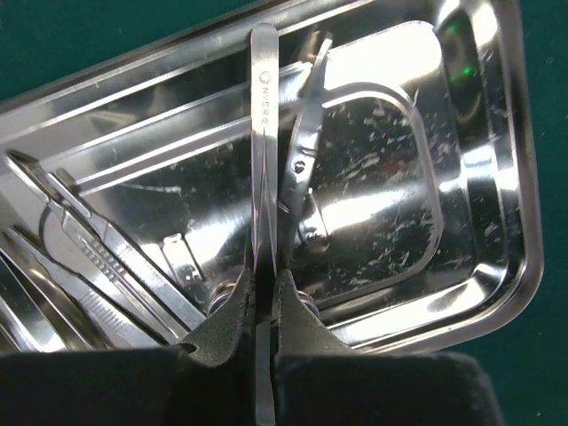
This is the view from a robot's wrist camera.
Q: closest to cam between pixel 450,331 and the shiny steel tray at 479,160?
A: shiny steel tray at 479,160
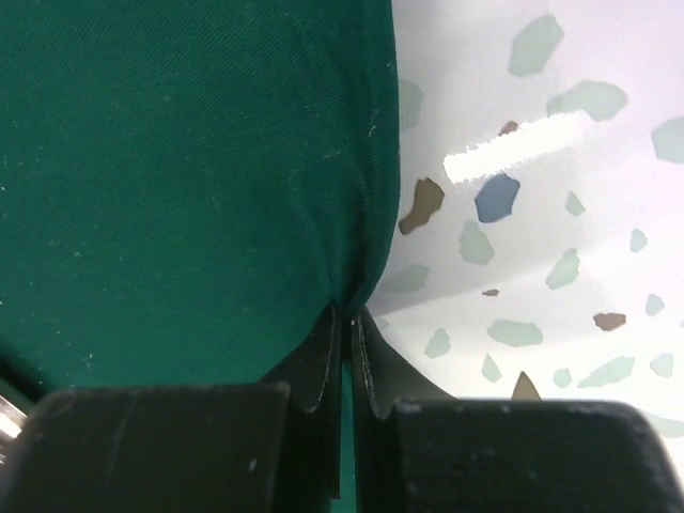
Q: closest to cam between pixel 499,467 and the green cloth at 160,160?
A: pixel 499,467
